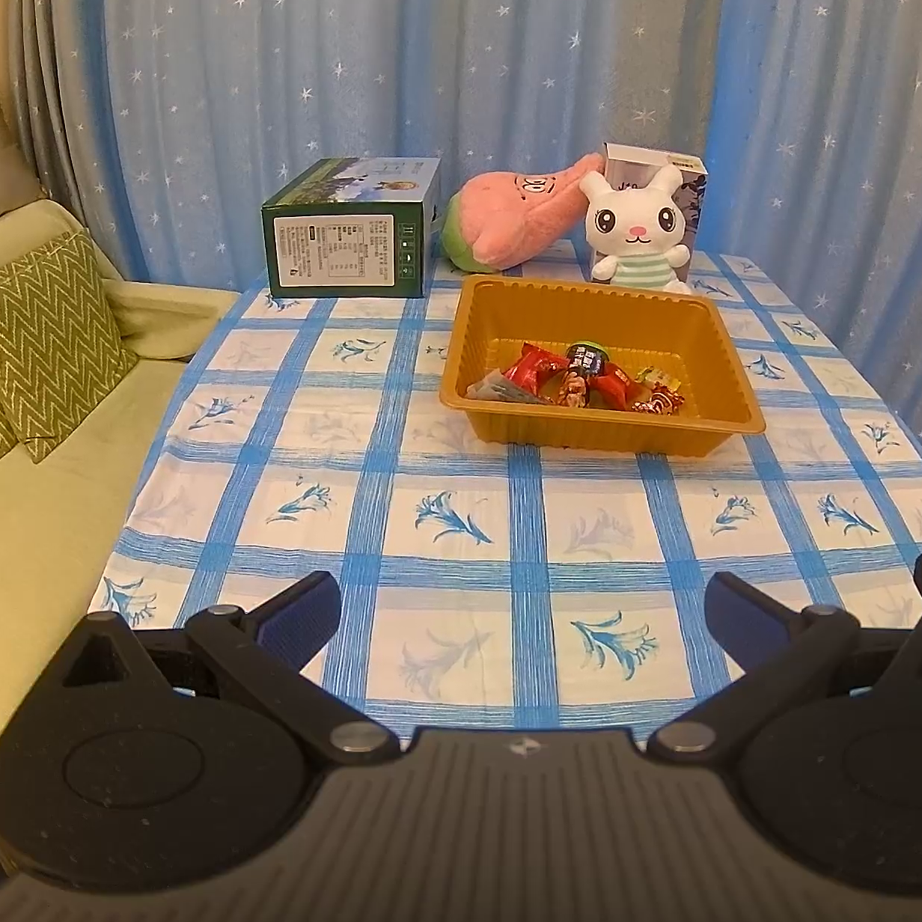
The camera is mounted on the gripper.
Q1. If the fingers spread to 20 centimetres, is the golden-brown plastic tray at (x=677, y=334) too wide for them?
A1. yes

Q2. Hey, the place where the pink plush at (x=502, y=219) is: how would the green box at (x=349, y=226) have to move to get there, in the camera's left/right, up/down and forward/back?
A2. right 18.1 centimetres, up 2.7 centimetres, forward 6.6 centimetres

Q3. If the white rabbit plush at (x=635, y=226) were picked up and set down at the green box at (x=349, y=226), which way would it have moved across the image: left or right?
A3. left

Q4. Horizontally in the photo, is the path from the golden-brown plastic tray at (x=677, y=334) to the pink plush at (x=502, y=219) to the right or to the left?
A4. left

